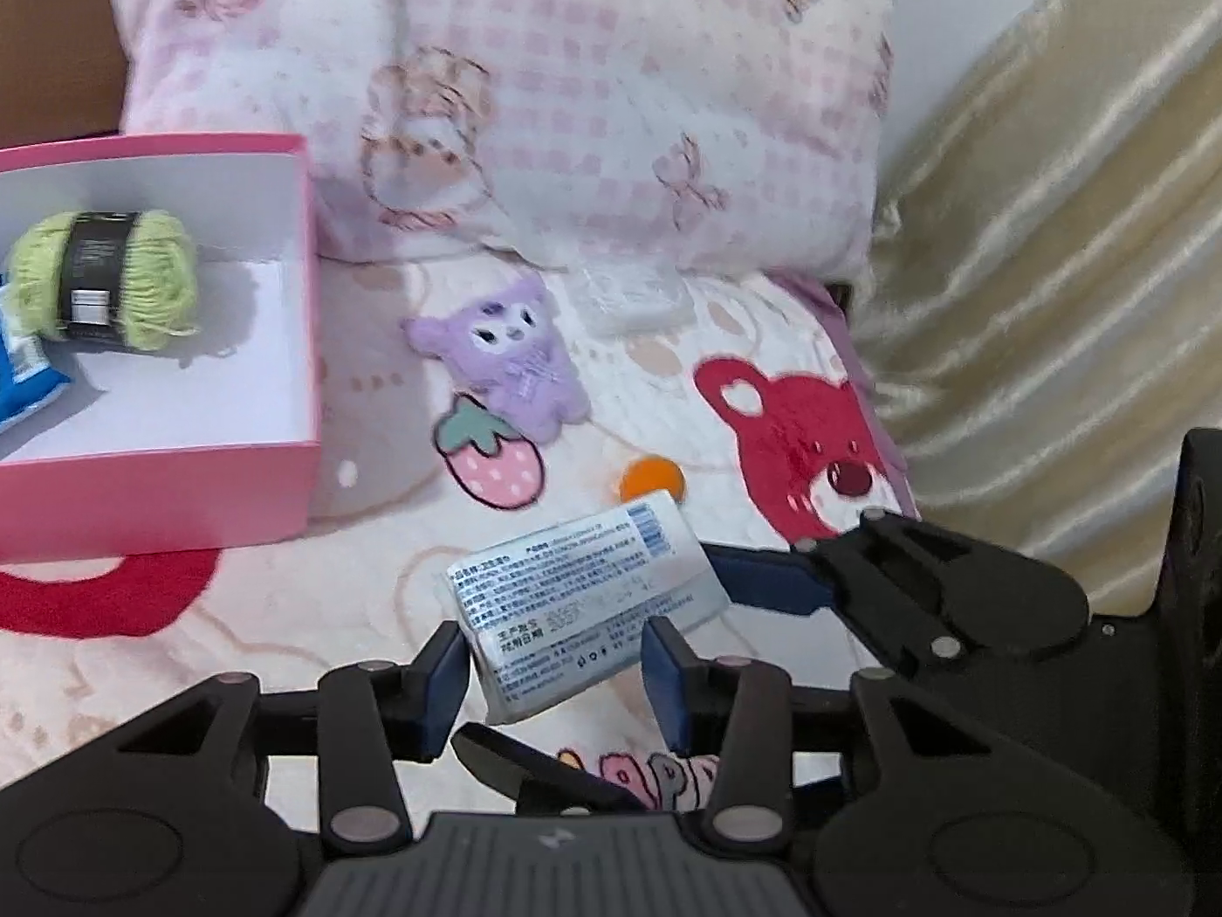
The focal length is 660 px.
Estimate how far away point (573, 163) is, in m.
0.430
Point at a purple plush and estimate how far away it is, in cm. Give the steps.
Pixel: (503, 348)
Opposite edges: (472, 301), (521, 433)
Apparent size = √((521 - 472)² + (433 - 301)²) = 141 px
Actual size ≈ 9.1 cm
Depth = focal length × actual size / apparent size = 660 × 9.1 / 141 = 42.6 cm
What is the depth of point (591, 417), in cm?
44.0
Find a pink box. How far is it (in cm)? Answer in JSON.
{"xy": [236, 410], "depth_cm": 34.6}
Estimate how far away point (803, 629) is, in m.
0.421
